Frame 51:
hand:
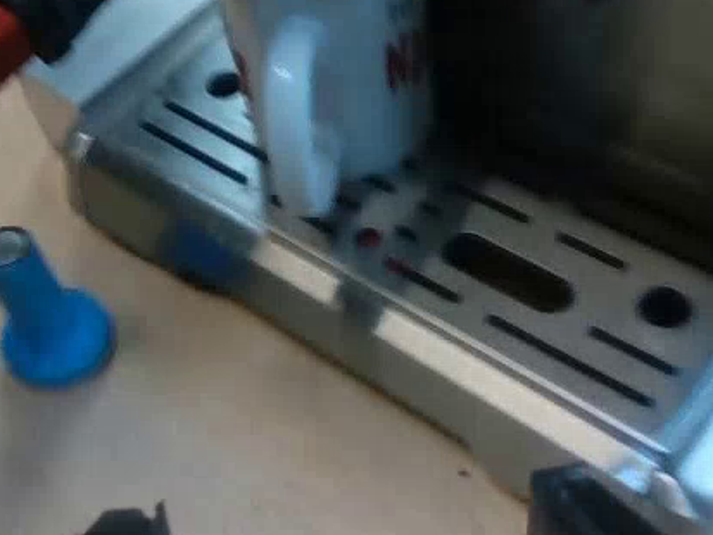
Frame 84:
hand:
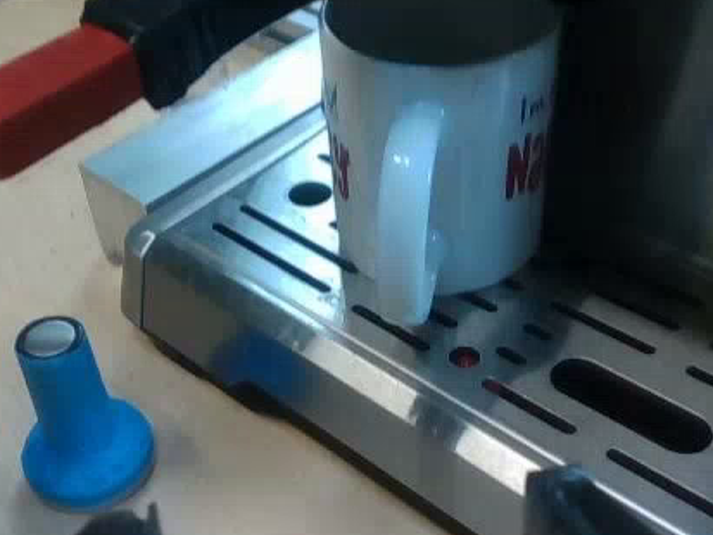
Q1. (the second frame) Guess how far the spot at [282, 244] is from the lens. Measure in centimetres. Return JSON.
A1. {"estimate_cm": 42.2}

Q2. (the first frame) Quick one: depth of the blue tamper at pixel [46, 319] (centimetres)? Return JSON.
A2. {"estimate_cm": 44.0}

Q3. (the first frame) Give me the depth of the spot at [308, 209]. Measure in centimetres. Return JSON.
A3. {"estimate_cm": 39.4}

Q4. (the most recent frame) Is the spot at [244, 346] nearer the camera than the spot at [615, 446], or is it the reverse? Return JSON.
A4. {"estimate": "spot at [615, 446]"}

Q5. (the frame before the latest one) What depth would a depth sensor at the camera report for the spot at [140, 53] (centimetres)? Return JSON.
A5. {"estimate_cm": 51.3}

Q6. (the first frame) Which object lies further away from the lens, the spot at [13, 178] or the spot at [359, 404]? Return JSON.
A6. {"estimate": "spot at [13, 178]"}

